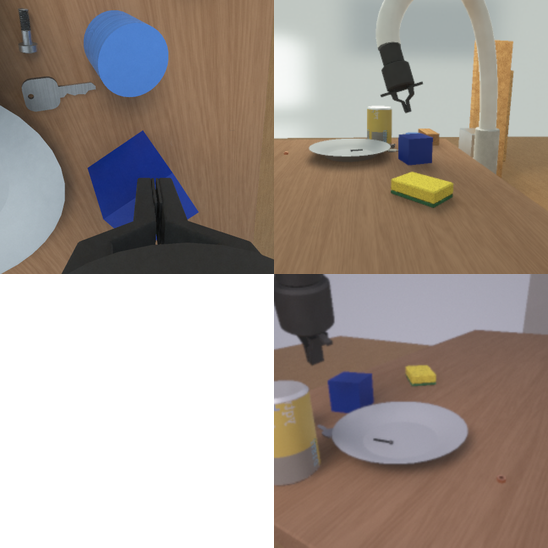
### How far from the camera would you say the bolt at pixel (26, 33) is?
6.4 in

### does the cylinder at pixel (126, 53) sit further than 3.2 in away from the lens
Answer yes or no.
yes

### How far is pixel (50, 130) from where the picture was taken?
8.3 in

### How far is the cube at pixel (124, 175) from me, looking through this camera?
8.4 in

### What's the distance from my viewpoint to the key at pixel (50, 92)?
7.5 in

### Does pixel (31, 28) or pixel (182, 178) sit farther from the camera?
pixel (182, 178)

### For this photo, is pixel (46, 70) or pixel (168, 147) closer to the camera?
pixel (46, 70)

